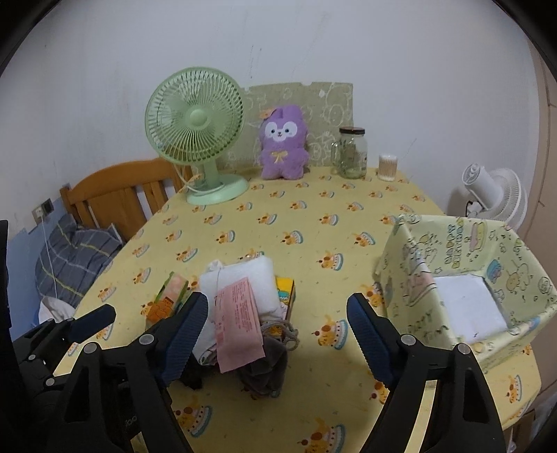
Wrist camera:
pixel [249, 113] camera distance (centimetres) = 58
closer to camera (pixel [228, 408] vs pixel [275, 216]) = pixel [228, 408]
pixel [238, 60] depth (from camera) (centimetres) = 47
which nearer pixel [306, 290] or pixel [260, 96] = pixel [306, 290]
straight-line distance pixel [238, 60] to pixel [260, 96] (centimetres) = 15
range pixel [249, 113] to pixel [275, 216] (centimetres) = 39
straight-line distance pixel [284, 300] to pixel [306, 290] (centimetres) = 5
